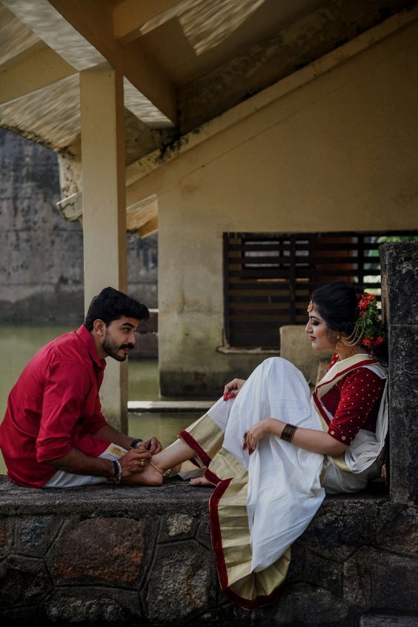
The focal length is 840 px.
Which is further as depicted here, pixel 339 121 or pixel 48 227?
pixel 48 227

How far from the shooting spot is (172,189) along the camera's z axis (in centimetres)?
940

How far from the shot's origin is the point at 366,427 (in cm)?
315

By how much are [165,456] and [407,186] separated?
6.49m

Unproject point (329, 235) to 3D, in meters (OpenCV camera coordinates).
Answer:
(1.34, -0.87, 9.33)

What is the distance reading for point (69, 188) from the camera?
949 cm

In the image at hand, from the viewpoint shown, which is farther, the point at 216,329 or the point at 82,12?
the point at 216,329

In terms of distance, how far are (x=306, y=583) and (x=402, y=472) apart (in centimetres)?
52

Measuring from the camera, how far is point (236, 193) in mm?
9320

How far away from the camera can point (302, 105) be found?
9156mm

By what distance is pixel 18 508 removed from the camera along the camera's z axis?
3053 mm

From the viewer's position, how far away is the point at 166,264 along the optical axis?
956 centimetres

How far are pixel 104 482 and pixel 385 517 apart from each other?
1.12 meters

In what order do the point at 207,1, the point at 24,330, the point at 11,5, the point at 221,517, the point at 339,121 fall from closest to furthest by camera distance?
the point at 221,517 → the point at 11,5 → the point at 207,1 → the point at 339,121 → the point at 24,330

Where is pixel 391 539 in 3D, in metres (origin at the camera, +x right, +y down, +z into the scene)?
(0.64, 0.80, 2.96)

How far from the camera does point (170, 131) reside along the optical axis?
9492mm

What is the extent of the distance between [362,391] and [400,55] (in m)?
6.86

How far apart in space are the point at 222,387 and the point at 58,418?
6.44 metres

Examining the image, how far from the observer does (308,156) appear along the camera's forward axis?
30.2 feet

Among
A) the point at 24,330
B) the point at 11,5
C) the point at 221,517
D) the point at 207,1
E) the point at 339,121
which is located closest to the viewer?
the point at 221,517

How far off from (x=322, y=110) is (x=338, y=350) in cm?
635

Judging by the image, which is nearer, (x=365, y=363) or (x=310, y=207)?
(x=365, y=363)

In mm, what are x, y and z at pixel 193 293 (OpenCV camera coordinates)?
(-173, -232, 9570)
